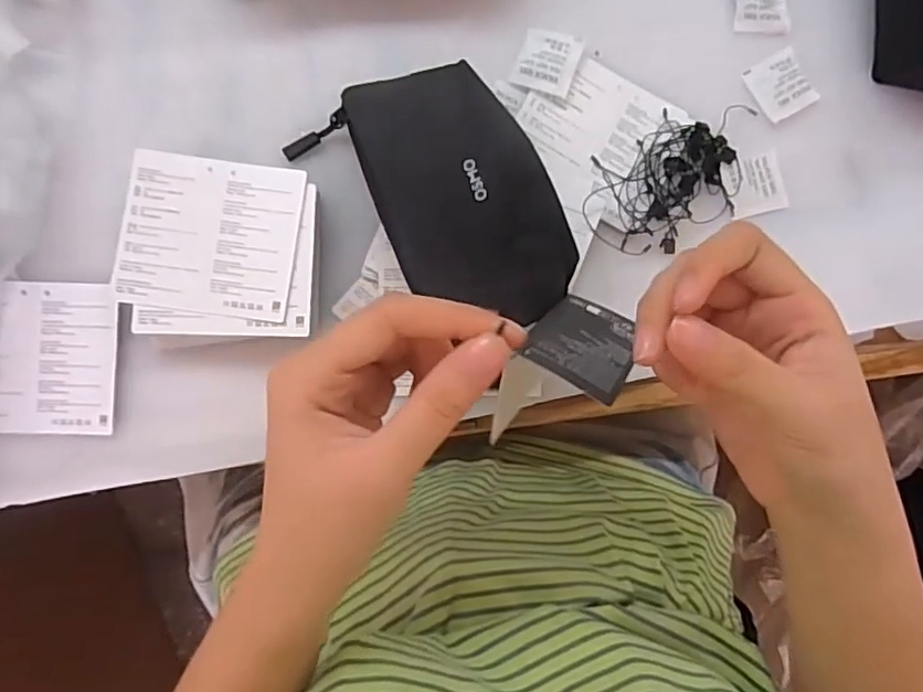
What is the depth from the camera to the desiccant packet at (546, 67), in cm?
41.8
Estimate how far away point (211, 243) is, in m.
0.370
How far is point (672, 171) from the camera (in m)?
0.413
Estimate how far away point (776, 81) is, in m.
0.429
